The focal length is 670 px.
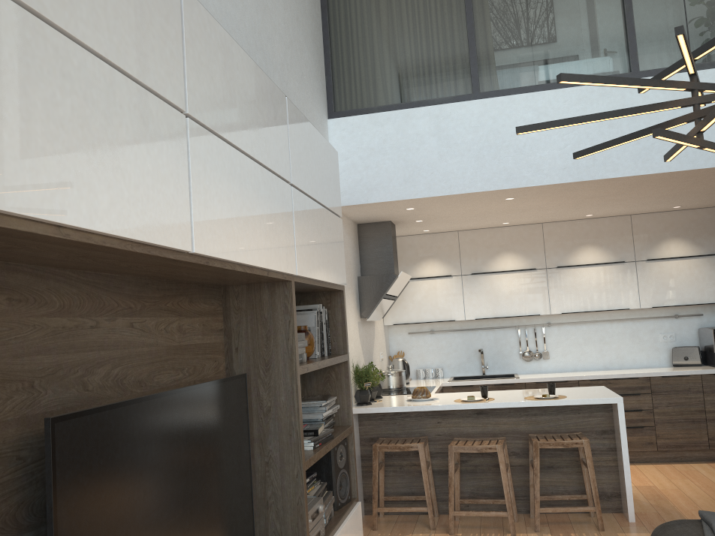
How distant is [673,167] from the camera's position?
4.72 m

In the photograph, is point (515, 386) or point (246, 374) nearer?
point (246, 374)

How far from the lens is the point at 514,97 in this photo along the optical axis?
4967 millimetres

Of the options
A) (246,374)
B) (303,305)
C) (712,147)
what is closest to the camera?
(712,147)

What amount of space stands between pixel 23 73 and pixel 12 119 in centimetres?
10

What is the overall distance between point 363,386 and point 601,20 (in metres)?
3.27

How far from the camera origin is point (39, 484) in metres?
1.62

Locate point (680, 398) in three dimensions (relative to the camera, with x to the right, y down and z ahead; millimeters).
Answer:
(3023, 1219, 6265)

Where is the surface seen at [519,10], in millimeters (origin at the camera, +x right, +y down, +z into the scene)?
(1223, -1945, 5053)

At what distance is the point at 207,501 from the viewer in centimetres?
222

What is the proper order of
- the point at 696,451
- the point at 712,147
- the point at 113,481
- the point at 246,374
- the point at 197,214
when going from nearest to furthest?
the point at 113,481 → the point at 197,214 → the point at 712,147 → the point at 246,374 → the point at 696,451

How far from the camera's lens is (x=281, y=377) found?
276 cm

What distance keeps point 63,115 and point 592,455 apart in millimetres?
4579

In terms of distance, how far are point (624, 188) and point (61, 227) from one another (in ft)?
15.7

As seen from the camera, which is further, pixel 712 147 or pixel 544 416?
pixel 544 416

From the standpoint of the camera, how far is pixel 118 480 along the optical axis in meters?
1.71

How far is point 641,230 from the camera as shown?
669 cm

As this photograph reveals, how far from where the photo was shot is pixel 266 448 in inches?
108

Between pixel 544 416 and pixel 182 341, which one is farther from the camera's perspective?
pixel 544 416

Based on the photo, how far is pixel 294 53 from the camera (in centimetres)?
440

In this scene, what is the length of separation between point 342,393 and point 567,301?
380 centimetres

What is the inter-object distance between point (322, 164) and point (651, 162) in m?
2.63

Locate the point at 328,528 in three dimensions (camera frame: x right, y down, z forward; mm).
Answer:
(-136, 1225, 3133)
